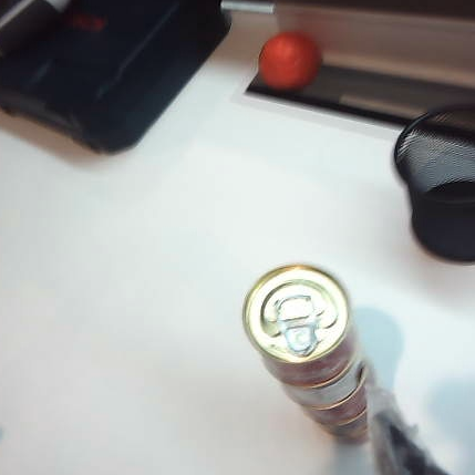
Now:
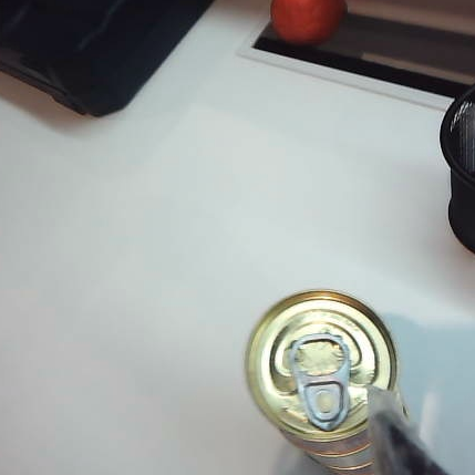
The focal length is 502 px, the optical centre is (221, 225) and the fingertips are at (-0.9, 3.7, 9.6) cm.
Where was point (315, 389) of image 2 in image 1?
[292, 330]
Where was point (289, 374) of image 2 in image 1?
[275, 321]
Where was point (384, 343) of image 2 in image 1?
[342, 299]
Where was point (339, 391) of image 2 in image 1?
[309, 331]
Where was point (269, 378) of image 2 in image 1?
[260, 325]
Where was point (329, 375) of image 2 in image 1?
[303, 321]
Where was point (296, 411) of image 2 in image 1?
[279, 346]
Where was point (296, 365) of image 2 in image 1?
[279, 315]
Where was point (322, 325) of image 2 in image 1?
[298, 288]
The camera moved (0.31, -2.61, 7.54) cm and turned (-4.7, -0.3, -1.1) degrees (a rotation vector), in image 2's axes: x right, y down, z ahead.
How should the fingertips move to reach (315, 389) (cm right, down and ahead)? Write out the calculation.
Same point in image 1: (292, 330)
Lens distortion: small
Without the rotation = (292, 330) rotated by (4.7, 0.3, 1.1) degrees = (292, 289)
Disparity in y = 289 − 389 = -100 px
Pixels from centre = 289 − 225 = 64 px
Depth = (focal length × move down − pixels from centre × move ahead) ÷ disparity = (502 × (-2.61) − 64 × 7.54) ÷ (-100) = (-1310.22 − 482.56) ÷ (-100) = -1792.78 ÷ (-100) = 17.9 cm
Right of the camera = (x − centre x) × depth ÷ focal length = (315 − 221) × 17.9 ÷ 502 = 3.4 cm
Down from the camera = (y − centre y) × depth ÷ focal length = (389 − 225) × 17.9 ÷ 502 = 5.8 cm
From the fingertips = (right, down, depth) − fingertips = (3.4, 5.8, 17.9) − (-0.9, 3.7, 9.6) = (4.3, 2.1, 8.3) cm
Between the fingers? no
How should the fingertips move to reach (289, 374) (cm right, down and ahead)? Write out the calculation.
Same point in image 1: (275, 321)
Lens distortion: small
Without the rotation = (275, 321) rotated by (4.7, 0.3, 1.1) degrees = (276, 280)
Disparity in y = 280 − 374 = -94 px
Pixels from centre = 280 − 225 = 55 px
Depth = (focal length × move down − pixels from centre × move ahead) ÷ disparity = (502 × (-2.61) − 55 × 7.54) ÷ (-94) = (-1310.22 − 414.7) ÷ (-94) = -1724.92 ÷ (-94) = 18.4 cm
Right of the camera = (x − centre x) × depth ÷ focal length = (289 − 221) × 18.4 ÷ 502 = 2.5 cm
Down from the camera = (y − centre y) × depth ÷ focal length = (374 − 225) × 18.4 ÷ 502 = 5.5 cm
From the fingertips = (right, down, depth) − fingertips = (2.5, 5.5, 18.4) − (-0.9, 3.7, 9.6) = (3.4, 1.8, 8.8) cm
Between the fingers? no
